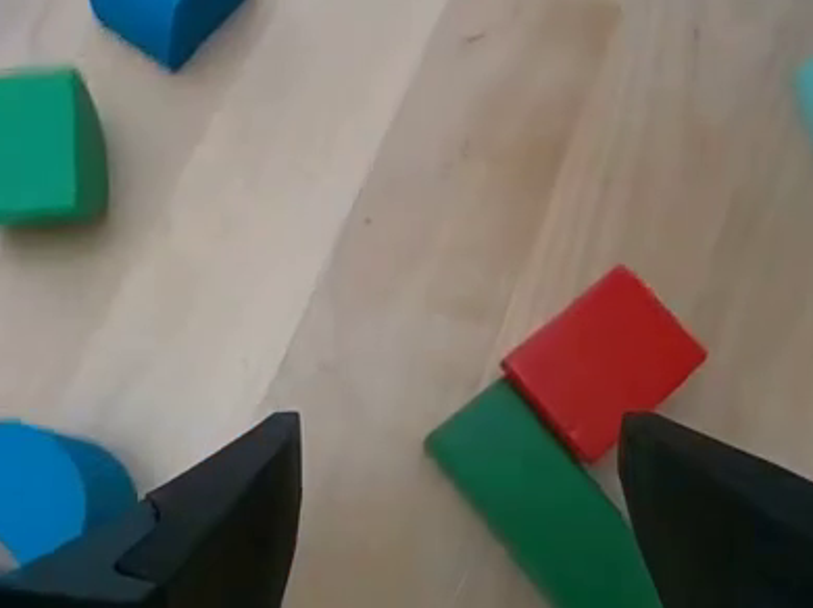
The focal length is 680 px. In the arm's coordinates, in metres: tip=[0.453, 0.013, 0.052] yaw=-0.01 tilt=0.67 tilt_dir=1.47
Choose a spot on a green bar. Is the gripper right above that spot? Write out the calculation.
Green bar: pixel (547, 527)
Spot straight below the gripper: (420, 486)
Gap right in the image: about 0.026 m
Gap up in the image: about -0.010 m
Image right, in the arm's axes = (cos(yaw), sin(yaw)) = (cos(-0.01), sin(-0.01)) = (1.000, -0.010)
Image up, in the arm's axes = (-sin(yaw), cos(yaw)) = (0.010, 1.000)
Move = gap right * image right + gap up * image up = 0.026 * (1.000, -0.010) + (-0.010) * (0.010, 1.000) = (0.026, -0.010) m
New position = tip + move = (0.453, 0.013) + (0.026, -0.010) = (0.479, 0.003) m
Distance to move = sqrt(0.026^2 + (-0.010)^2) = 0.028 m
Lined up (within 0.02 m)? 0.028 >= 0.02, so no
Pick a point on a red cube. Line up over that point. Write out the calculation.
Red cube: pixel (601, 361)
Spot straight below the gripper: (420, 486)
Gap right in the image: about 0.039 m
Gap up in the image: about 0.026 m
Image right, in the arm's axes = (cos(yaw), sin(yaw)) = (cos(-0.01), sin(-0.01)) = (1.000, -0.010)
Image up, in the arm's axes = (-sin(yaw), cos(yaw)) = (0.010, 1.000)
Move = gap right * image right + gap up * image up = 0.039 * (1.000, -0.010) + 0.026 * (0.010, 1.000) = (0.039, 0.026) m
New position = tip + move = (0.453, 0.013) + (0.039, 0.026) = (0.492, 0.039) m
Distance to move = sqrt(0.039^2 + 0.026^2) = 0.047 m
Lined up already (within 0.02 m)? 0.047 >= 0.02, so no
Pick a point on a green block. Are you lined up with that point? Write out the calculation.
Green block: pixel (28, 146)
Spot straight below the gripper: (420, 486)
Gap right in the image: about -0.095 m
Gap up in the image: about 0.077 m
Image right, in the arm's axes = (cos(yaw), sin(yaw)) = (cos(-0.01), sin(-0.01)) = (1.000, -0.010)
Image up, in the arm's axes = (-sin(yaw), cos(yaw)) = (0.010, 1.000)
Move = gap right * image right + gap up * image up = -0.095 * (1.000, -0.010) + 0.077 * (0.010, 1.000) = (-0.094, 0.078) m
New position = tip + move = (0.453, 0.013) + (-0.094, 0.078) = (0.359, 0.091) m
Distance to move = sqrt((-0.094)^2 + 0.078^2) = 0.122 m
Lined up (within 0.02 m)? 0.122 >= 0.02, so no
